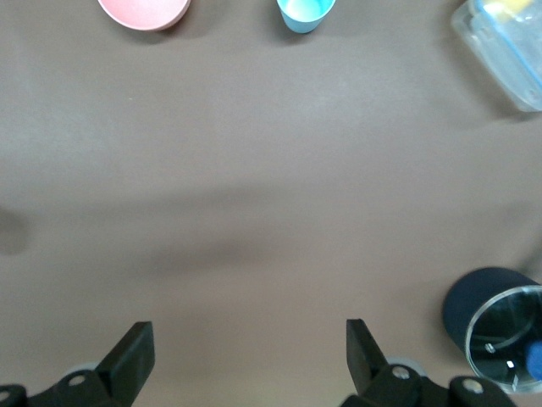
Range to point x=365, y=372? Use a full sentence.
Measured from the camera, point x=365, y=372 is 11.8 cm away.
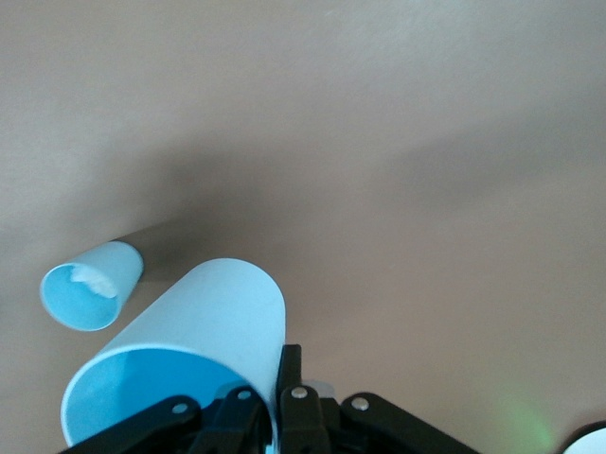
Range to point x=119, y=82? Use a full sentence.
Measured from the camera, point x=119, y=82 is 36.4 cm away.
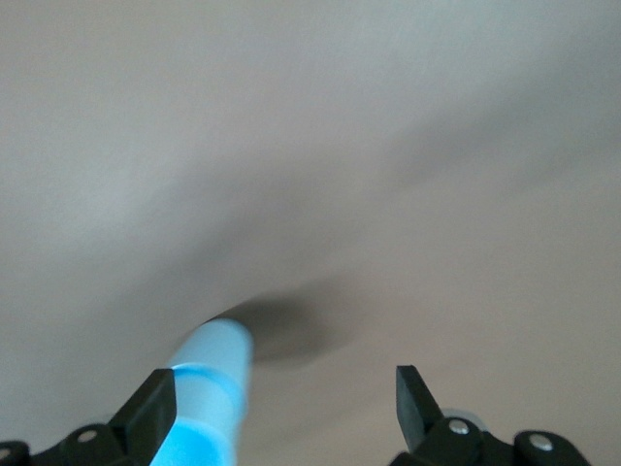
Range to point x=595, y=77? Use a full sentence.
Measured from the camera, point x=595, y=77 is 28.3 cm away.
